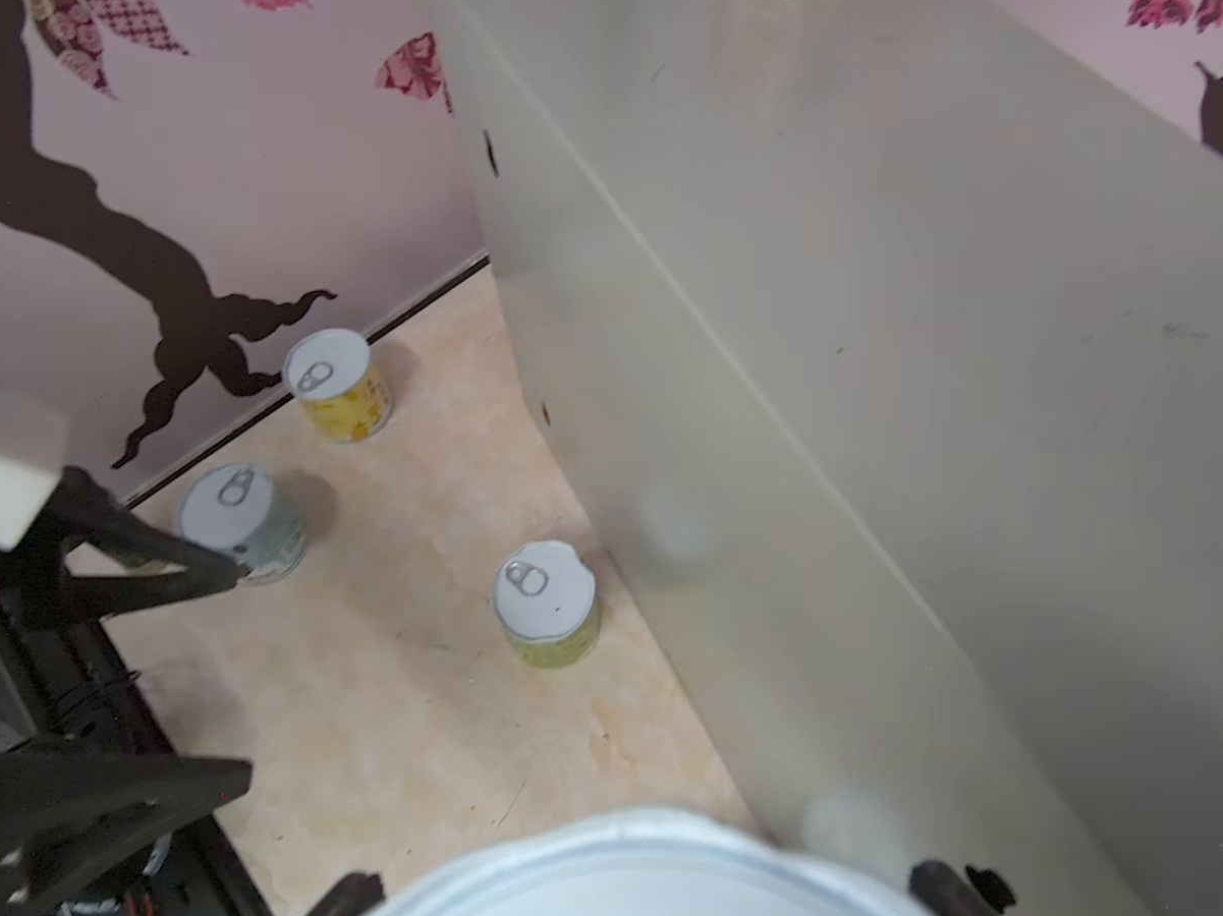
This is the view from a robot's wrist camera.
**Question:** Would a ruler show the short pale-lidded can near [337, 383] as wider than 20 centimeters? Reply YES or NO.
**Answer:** NO

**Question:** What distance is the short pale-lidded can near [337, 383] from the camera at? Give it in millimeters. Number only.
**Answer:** 587

